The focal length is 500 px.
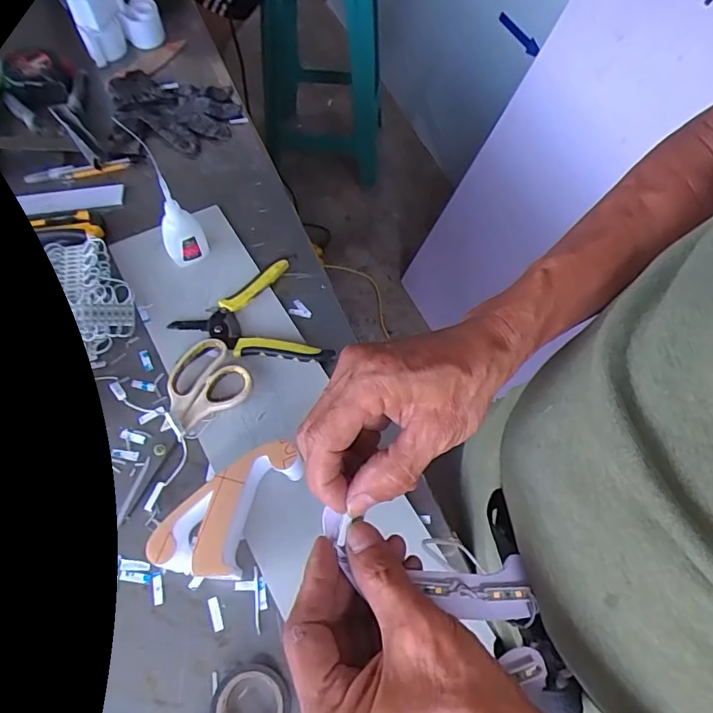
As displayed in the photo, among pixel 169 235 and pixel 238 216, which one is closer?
pixel 169 235

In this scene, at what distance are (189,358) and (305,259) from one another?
0.18m

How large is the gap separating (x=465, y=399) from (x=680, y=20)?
0.92 meters

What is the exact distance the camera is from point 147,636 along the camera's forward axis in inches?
15.79

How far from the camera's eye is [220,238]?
23.52 inches

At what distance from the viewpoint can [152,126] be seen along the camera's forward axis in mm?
687

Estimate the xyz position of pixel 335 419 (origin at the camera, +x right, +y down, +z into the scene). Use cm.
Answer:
(-1.1, 3.1, 25.1)

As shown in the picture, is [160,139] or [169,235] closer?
[169,235]

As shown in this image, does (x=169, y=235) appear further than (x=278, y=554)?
Yes

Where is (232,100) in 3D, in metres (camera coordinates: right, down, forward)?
(-0.179, -0.370, 0.724)

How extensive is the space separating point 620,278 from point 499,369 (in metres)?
0.11

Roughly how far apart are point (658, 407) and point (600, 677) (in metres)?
0.13

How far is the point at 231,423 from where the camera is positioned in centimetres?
48.7

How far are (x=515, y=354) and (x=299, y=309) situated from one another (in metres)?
0.32

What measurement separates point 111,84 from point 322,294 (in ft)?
1.52

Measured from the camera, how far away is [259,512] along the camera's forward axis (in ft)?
1.46

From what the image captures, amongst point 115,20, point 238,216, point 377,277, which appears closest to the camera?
point 238,216

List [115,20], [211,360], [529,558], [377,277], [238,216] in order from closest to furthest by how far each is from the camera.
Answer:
1. [529,558]
2. [211,360]
3. [238,216]
4. [115,20]
5. [377,277]

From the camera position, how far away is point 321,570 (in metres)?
0.25

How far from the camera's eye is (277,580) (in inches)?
16.50

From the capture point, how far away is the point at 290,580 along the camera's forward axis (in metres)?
0.42

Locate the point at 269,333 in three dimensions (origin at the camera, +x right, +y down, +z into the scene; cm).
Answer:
(-9.3, -2.5, 53.8)

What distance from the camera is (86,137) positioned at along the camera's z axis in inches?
25.58
